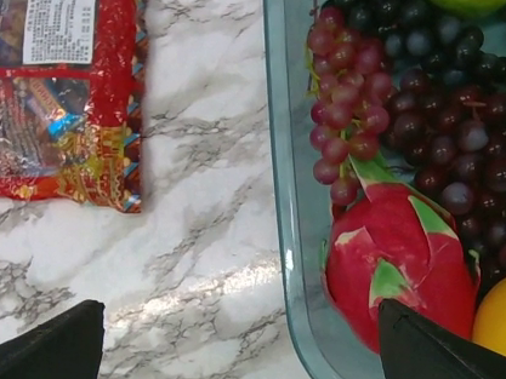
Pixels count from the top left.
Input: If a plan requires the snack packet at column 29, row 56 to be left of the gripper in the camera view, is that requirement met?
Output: yes
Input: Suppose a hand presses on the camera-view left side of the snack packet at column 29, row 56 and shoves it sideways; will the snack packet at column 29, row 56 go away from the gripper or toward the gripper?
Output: toward the gripper
